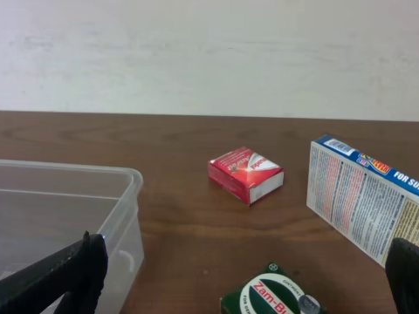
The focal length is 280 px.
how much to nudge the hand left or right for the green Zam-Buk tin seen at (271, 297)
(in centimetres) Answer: 2.0 cm to the right.
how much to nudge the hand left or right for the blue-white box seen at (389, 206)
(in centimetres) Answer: 13.0 cm to the right.
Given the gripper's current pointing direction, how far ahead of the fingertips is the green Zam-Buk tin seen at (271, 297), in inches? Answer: 3.6 in.
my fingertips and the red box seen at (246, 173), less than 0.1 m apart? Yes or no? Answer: No.
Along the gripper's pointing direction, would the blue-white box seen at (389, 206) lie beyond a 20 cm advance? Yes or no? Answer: No.
